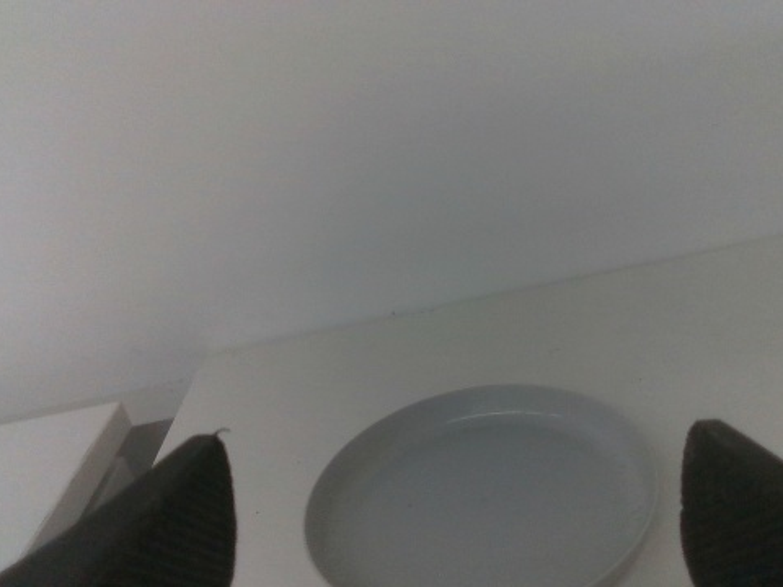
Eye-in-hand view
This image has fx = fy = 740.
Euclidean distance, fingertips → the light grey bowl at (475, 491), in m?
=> ~0.306 m
